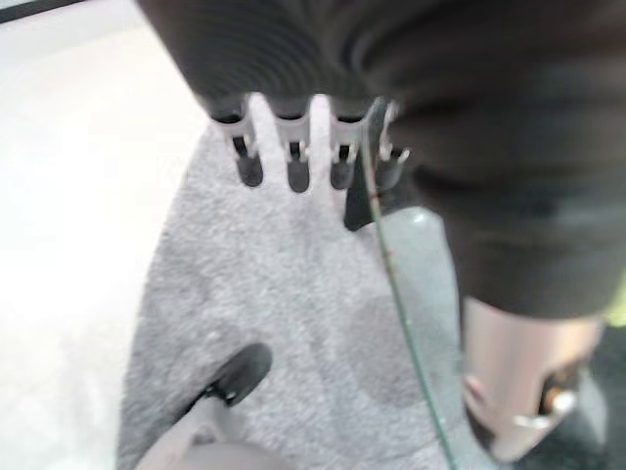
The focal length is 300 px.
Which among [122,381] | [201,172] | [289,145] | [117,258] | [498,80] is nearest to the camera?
[498,80]

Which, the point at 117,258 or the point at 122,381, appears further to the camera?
the point at 117,258

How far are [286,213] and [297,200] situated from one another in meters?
0.049

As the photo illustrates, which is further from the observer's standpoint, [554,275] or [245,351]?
[245,351]

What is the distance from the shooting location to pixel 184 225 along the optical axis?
2.125 ft

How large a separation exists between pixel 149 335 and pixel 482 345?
2.027ft

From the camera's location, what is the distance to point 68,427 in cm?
49.7

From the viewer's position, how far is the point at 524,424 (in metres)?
0.072

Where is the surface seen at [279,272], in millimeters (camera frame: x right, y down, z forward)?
(-89, 41, 654)

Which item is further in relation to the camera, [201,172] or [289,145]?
[201,172]

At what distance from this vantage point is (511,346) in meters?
0.064

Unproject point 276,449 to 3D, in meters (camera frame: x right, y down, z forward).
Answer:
(-0.078, 0.347, 0.537)

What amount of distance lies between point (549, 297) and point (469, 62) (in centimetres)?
4.2

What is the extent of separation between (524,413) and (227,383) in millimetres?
524

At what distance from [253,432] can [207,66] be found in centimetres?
60.2

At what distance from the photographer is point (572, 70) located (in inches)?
1.34

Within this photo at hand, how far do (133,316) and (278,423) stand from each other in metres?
0.335

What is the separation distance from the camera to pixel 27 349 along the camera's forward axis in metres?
0.524

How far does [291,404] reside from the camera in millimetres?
566

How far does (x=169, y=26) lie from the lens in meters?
0.055

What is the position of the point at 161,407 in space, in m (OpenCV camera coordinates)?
(-0.273, 0.265, 0.523)

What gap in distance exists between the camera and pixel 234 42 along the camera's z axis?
58 millimetres

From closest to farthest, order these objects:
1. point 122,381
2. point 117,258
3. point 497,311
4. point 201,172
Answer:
point 497,311 < point 122,381 < point 117,258 < point 201,172
